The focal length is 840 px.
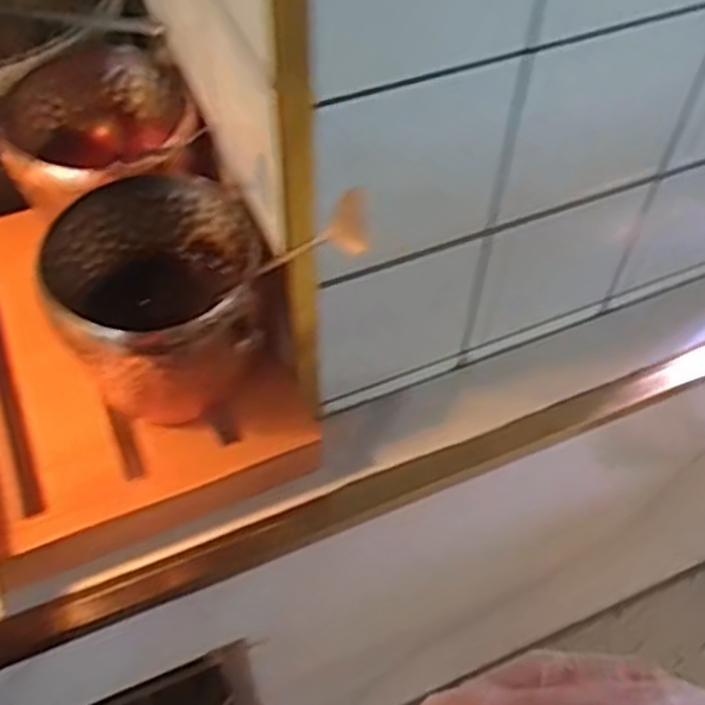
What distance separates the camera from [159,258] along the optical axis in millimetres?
651

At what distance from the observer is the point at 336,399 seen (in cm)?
69.7

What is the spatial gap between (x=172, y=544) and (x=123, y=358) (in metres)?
0.17

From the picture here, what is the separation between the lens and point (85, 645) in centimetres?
64.4

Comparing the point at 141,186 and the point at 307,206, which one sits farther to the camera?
the point at 141,186

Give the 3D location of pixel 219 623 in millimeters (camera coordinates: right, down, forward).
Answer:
(-114, 233, 733)

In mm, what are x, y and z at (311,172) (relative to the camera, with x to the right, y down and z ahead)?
(-24, -104, 480)

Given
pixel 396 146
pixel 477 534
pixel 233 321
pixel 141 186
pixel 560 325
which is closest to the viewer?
pixel 396 146

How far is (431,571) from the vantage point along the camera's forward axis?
52.99 inches

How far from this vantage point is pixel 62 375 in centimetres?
64.5

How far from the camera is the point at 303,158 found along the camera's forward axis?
0.47 m

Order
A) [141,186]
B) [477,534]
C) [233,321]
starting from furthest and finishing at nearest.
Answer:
[477,534] → [141,186] → [233,321]

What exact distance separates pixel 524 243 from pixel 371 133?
7.74 inches

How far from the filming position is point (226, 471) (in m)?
0.62

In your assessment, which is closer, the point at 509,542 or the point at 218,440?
the point at 218,440

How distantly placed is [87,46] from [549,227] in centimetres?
40.7

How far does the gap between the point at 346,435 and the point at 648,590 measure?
1027 millimetres

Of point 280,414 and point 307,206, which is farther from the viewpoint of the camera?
point 280,414

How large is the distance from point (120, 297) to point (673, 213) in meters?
0.45

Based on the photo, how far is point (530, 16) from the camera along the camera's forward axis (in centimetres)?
45.1

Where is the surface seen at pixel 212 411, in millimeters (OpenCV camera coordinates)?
(-105, 44, 635)

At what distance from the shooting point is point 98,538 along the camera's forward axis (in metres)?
0.63

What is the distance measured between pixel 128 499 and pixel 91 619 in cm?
9.0
